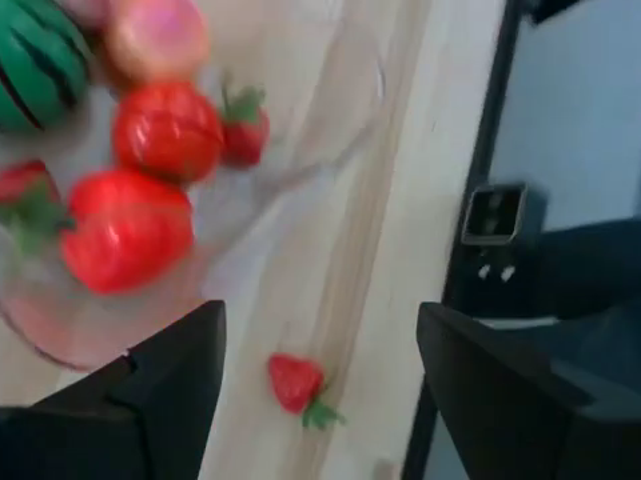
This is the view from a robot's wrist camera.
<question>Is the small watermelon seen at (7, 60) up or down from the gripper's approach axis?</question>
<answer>up</answer>
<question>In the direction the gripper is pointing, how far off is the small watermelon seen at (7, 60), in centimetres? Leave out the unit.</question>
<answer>8.9</answer>
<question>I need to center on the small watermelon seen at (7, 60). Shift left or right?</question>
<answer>left</answer>
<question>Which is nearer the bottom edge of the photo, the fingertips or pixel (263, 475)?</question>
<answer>pixel (263, 475)</answer>
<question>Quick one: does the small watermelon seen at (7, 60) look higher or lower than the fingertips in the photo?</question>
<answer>higher</answer>
